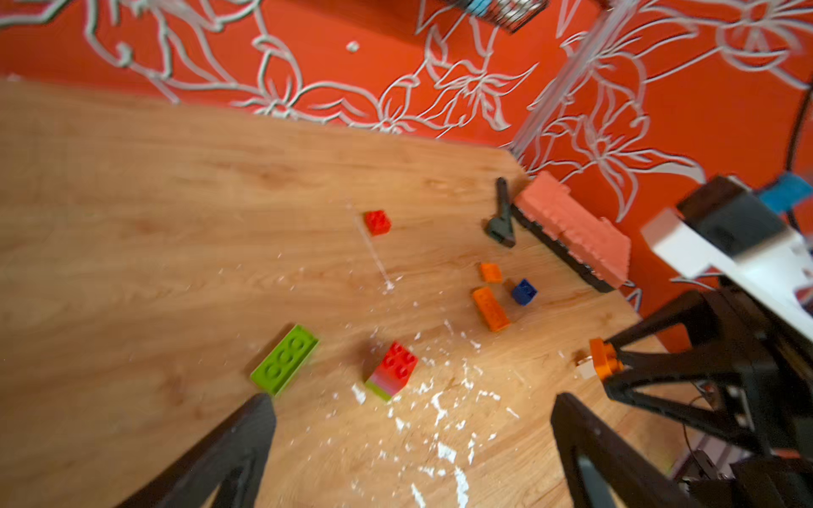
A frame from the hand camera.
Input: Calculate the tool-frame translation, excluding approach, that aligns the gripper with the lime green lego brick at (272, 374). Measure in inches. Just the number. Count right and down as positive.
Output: -5.4, 5.8
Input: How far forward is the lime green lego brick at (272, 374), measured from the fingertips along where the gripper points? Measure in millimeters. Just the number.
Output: 136
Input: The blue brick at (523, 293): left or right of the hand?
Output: right
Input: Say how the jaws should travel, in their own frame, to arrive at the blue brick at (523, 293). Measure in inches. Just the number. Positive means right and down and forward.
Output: 7.4, 7.6, 13.0
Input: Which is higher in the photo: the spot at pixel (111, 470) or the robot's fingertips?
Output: The robot's fingertips
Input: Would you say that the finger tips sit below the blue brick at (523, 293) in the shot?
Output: Yes
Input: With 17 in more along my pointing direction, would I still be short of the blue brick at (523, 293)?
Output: No
